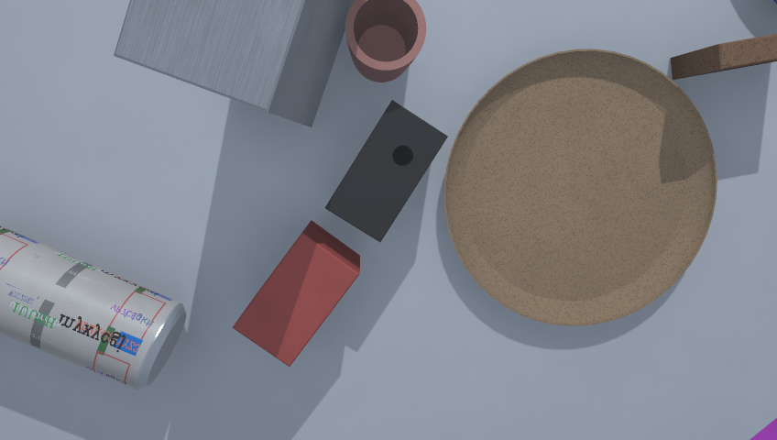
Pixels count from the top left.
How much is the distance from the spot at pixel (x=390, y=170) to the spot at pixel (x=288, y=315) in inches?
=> about 4 inches
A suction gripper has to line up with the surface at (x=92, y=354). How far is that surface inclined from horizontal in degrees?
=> about 16°
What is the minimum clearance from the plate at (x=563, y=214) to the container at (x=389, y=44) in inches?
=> about 2 inches
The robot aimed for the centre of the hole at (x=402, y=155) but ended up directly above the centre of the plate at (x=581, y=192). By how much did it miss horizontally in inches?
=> about 4 inches
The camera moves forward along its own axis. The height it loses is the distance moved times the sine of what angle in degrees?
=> about 82°
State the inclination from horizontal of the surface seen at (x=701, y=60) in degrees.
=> about 90°
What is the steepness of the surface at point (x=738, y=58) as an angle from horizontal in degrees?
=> about 0°
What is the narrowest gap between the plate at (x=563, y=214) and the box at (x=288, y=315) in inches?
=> about 2 inches
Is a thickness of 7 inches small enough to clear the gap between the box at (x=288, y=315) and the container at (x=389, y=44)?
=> nope
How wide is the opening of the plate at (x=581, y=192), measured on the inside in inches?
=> about 7 inches
